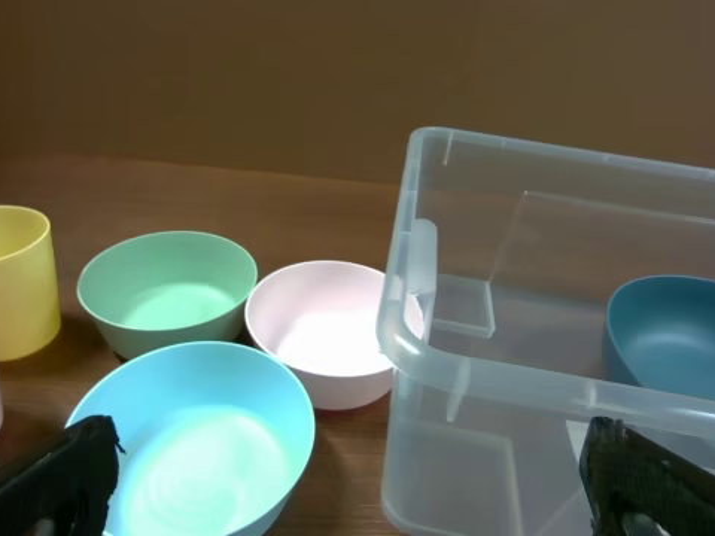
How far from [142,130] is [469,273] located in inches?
16.99

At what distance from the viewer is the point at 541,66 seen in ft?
1.777

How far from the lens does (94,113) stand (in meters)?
0.577

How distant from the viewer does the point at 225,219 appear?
19.86 inches

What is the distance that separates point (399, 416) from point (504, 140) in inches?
10.15

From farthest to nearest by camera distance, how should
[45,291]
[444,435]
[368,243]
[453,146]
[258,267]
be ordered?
[368,243] > [258,267] > [453,146] > [45,291] > [444,435]

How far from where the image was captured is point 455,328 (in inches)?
15.28

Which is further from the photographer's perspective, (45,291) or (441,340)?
(441,340)

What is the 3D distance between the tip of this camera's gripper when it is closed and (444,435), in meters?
0.110

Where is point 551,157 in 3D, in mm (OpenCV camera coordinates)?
(149, -85, 370)

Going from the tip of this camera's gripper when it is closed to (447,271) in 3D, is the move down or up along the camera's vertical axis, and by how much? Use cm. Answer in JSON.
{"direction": "up", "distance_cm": 3.1}

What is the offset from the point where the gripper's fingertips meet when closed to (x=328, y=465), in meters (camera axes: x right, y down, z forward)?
(-0.015, 0.080, 0.183)

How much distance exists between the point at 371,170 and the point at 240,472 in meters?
0.428

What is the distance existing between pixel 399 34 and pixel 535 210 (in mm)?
264

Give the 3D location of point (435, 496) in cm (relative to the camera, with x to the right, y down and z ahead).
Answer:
(3.6, 10.4, 21.9)

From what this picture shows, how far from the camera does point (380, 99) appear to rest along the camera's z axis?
1.852ft

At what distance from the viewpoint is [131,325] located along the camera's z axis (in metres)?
0.357

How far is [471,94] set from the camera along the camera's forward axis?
0.560m

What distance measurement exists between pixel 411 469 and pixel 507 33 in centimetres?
48.5

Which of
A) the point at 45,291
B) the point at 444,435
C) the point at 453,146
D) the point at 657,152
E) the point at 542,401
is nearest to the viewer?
the point at 542,401

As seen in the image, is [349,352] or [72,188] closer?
[349,352]

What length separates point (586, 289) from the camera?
1.432 feet

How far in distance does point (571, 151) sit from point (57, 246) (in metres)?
0.448

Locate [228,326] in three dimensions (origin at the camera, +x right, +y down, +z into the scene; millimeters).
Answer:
(-88, 40, 328)

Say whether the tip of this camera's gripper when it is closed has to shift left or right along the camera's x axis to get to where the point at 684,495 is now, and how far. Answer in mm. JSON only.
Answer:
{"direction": "right", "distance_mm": 47}

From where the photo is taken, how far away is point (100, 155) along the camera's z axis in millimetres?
605

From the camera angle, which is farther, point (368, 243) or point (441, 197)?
point (368, 243)
